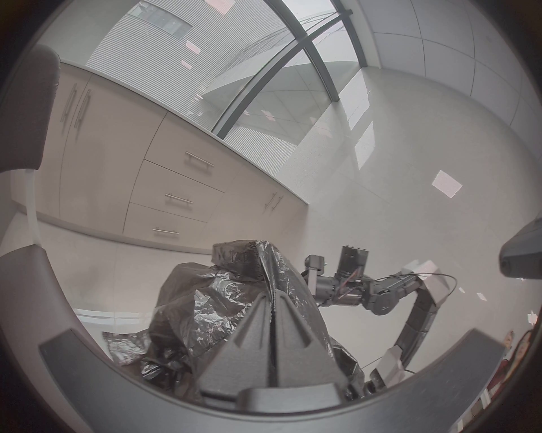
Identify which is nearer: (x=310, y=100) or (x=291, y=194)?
(x=291, y=194)

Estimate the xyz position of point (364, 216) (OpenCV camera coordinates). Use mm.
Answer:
(733, -9, 1033)

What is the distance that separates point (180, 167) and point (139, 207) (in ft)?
0.952

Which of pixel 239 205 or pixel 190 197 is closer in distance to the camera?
pixel 190 197

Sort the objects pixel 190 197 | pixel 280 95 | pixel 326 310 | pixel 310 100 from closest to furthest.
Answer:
1. pixel 190 197
2. pixel 326 310
3. pixel 280 95
4. pixel 310 100

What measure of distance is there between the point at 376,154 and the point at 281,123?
3.046ft

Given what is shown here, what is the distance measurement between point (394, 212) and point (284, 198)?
0.857m

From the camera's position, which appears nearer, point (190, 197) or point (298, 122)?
point (190, 197)

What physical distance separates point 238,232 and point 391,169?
1328 mm

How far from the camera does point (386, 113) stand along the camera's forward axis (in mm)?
1008

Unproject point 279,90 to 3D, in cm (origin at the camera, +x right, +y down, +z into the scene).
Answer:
(8.2, -113.4, 105.5)

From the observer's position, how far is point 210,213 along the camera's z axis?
83.7 cm

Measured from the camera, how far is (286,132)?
1.390 m

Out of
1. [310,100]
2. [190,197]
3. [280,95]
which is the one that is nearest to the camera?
[190,197]

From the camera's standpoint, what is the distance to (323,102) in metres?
1.387

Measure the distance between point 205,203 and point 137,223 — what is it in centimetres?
39.4

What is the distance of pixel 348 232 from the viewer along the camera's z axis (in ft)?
3.565

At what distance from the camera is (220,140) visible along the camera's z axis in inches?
24.37

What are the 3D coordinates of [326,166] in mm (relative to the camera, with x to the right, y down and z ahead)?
(540, -493, 1332)

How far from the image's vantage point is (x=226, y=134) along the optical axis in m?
0.990

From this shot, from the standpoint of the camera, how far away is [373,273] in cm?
88.7

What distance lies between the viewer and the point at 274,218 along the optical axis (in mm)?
1226

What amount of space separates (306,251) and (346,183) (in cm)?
70.0
